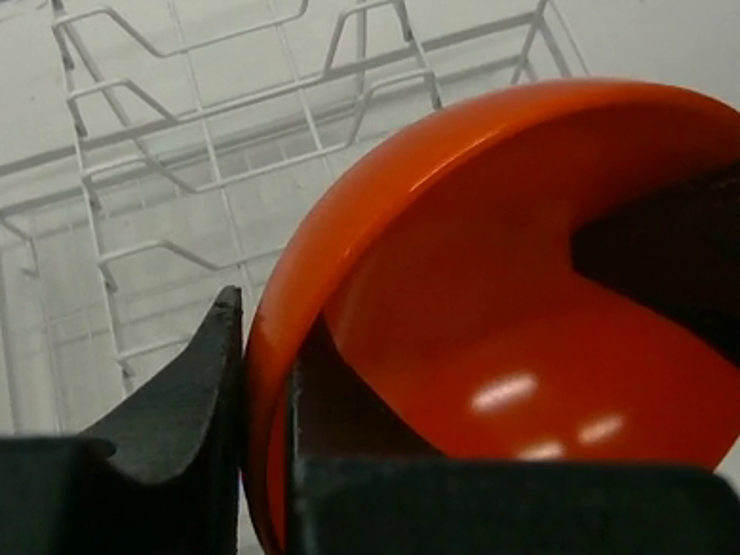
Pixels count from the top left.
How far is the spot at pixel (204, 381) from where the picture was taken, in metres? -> ~0.098 m
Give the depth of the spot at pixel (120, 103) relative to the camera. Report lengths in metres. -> ~0.576 m
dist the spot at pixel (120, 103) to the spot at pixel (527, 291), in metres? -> ~0.486 m
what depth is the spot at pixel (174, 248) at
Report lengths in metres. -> ~0.533 m
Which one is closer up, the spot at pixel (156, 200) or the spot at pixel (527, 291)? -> The spot at pixel (527, 291)
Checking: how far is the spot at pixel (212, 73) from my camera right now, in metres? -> ~0.584 m
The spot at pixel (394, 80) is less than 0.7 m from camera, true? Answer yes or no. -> Yes
